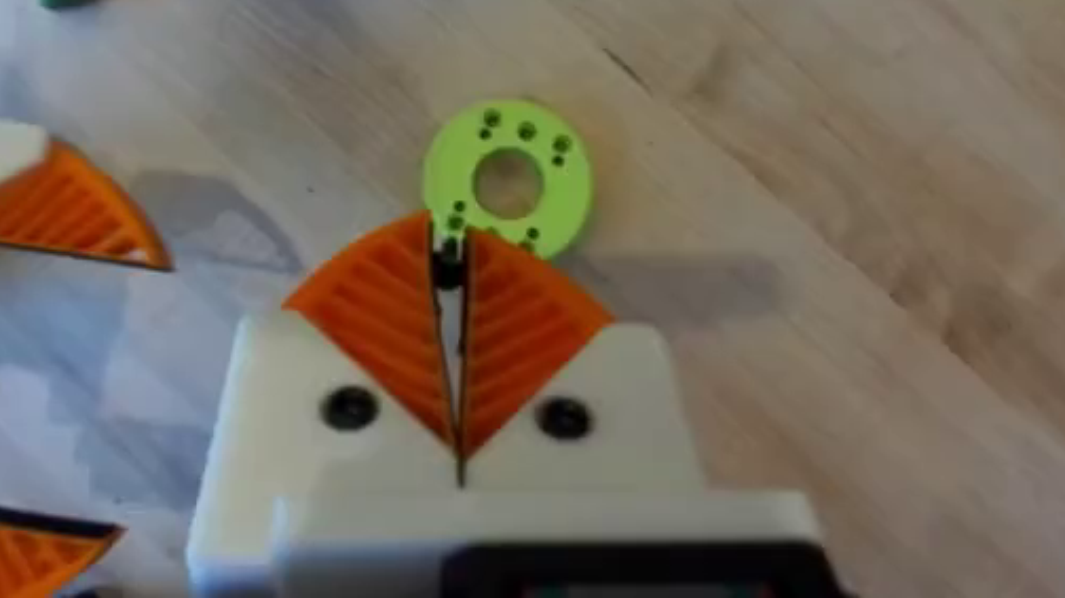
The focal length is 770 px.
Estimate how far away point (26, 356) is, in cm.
42.6
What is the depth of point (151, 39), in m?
0.431
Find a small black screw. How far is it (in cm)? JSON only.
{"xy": [351, 404], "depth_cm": 13.8}
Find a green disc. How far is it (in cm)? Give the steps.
Position in the image: (506, 123)
Edges: (425, 161), (589, 188)
Size in the image = sqrt((589 - 425)^2 + (188 - 161)^2) = 166 px
Actual size ≈ 8.6 cm
Distance = focal length * actual size / size in the image = 770 * 8.6 / 166 = 39.9 cm
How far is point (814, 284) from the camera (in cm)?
41.2
